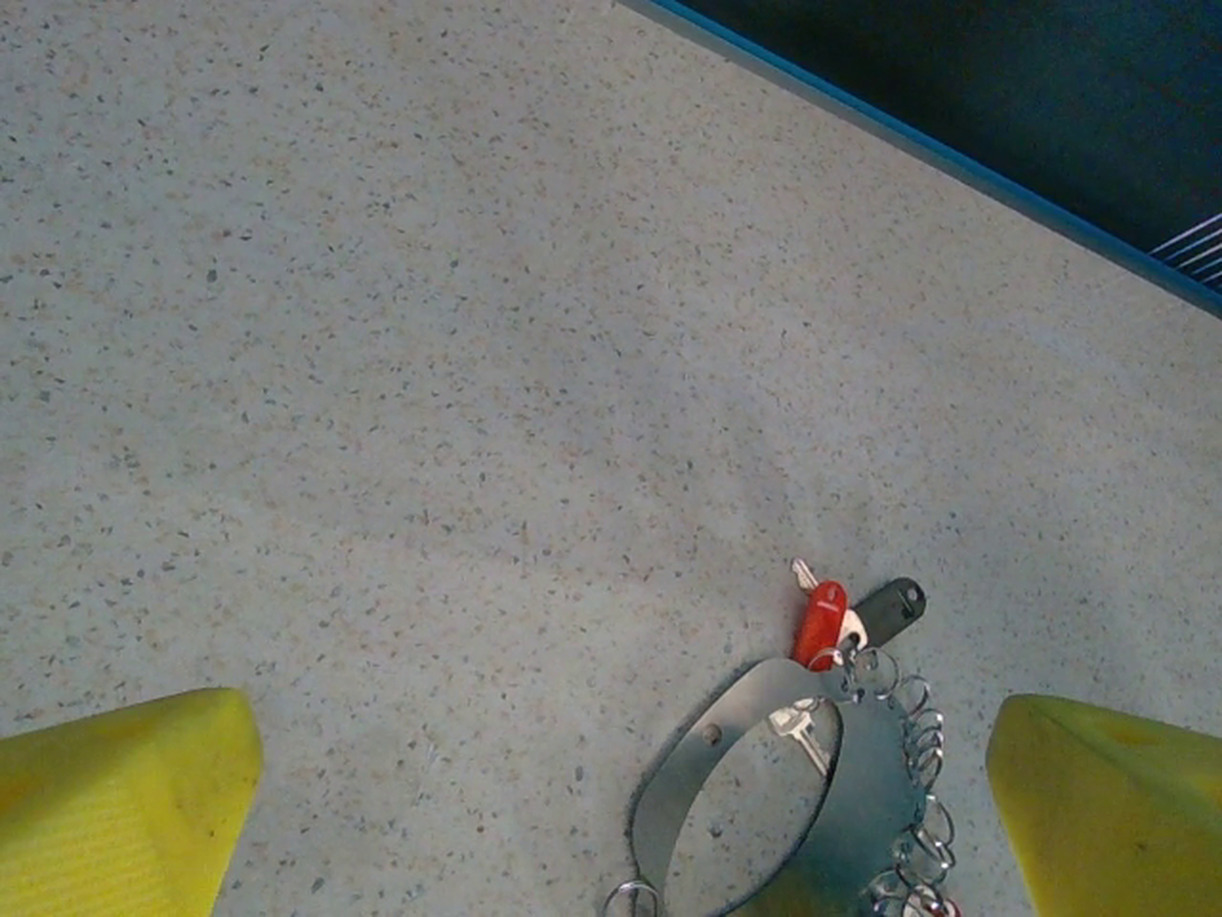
Q: Is the dark-headed key seen at [890, 604] more than 13 mm in width? Answer yes or no.
A: Yes.
Q: distance camera the dark-headed key seen at [890, 604]
Give it in mm. Leave out the unit.
A: 367
Q: Please report the distance between the lens and the silver key blade. Give it in mm. Leave out the unit.
A: 330
Q: Estimate the distance that separates the silver key blade seen at [804, 728] and the red-headed key seen at [821, 619]. Give it in mm. Leave out the unit.
A: 49
